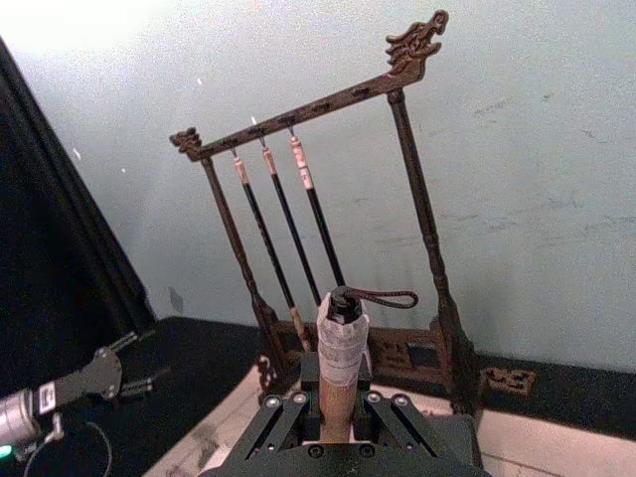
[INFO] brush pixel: x=340, y=363
